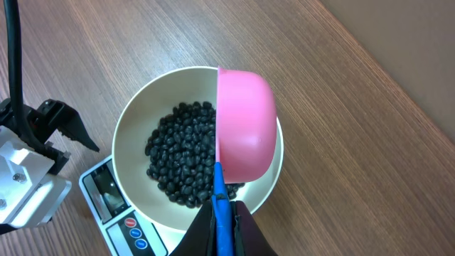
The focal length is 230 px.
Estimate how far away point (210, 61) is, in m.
0.367
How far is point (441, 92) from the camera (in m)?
0.318
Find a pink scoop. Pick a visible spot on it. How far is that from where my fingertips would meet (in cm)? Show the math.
Where the fingertips would meet: at (224, 212), depth ≈ 9.5 cm
Pink scoop: at (245, 102), depth ≈ 13.0 cm
Forward = object depth - fingertip depth = 13.0 - 9.5 = 3.5 cm
Right of the fingertips ≈ 1.2 cm
Down from the fingertips ≈ -4.9 cm
Straight-line distance = sqrt(forward^2 + right^2 + down^2) = sqrt(3.5^2 + 1.2^2 + (-4.9)^2) = 6.1 cm
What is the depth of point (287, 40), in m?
0.379
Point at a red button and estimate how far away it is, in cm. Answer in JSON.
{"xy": [130, 221], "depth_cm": 28.1}
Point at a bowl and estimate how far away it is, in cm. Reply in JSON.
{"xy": [187, 84], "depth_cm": 26.9}
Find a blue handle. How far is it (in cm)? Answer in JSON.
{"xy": [220, 201], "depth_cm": 8.3}
